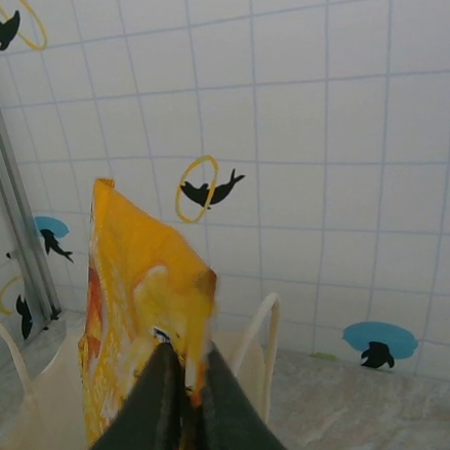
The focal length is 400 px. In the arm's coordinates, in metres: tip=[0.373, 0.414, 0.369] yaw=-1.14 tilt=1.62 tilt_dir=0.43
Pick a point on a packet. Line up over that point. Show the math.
Packet: pixel (131, 309)
Spot straight below the gripper: (185, 363)
Gap right in the image ≈ -0.015 m
Gap up in the image ≈ 0.020 m
Image right, in the arm's axes = (cos(yaw), sin(yaw)) = (cos(-1.14), sin(-1.14)) = (0.418, -0.909)
Image up, in the arm's axes = (-sin(yaw), cos(yaw)) = (0.909, 0.418)
Move = gap right · image right + gap up · image up = -0.015 · (0.418, -0.909) + 0.020 · (0.909, 0.418) = (0.012, 0.022) m
Goal = tip + move = (0.373, 0.414) + (0.012, 0.022) = (0.385, 0.436) m
Distance to move = √(0.012² + 0.022²) = 0.025 m
Lined up before moving (within 0.02 m)? 0.025 ≥ 0.02, so no
